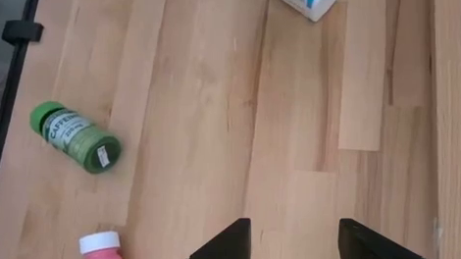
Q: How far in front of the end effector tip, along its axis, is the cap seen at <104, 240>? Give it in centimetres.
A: Roughly 18.9cm.
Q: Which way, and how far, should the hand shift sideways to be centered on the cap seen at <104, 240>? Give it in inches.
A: Around 7.2in left.
